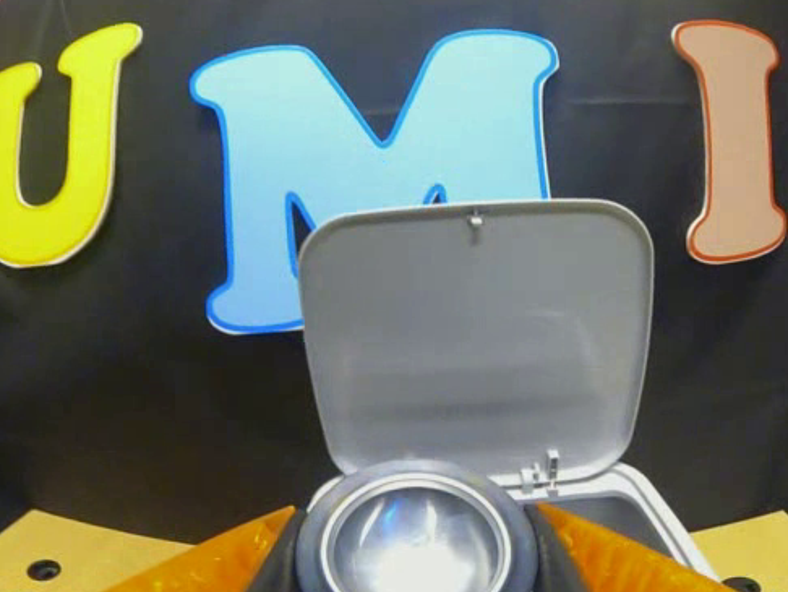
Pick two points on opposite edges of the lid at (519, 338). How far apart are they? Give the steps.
Actual span ≈ 18.6 cm
Edges: (305, 338), (647, 338)
Span in pixels = 647 − 305 = 342 px
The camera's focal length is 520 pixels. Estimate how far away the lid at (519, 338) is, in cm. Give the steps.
Distance from the camera = focal length × actual span / span in pixels = 520 × 18.6 / 342 = 28.3 cm
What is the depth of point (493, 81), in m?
0.43
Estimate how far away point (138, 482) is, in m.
0.54
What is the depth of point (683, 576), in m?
0.09
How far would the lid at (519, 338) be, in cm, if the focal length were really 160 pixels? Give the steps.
Distance from the camera = focal length × actual span / span in pixels = 160 × 18.6 / 342 = 8.7 cm
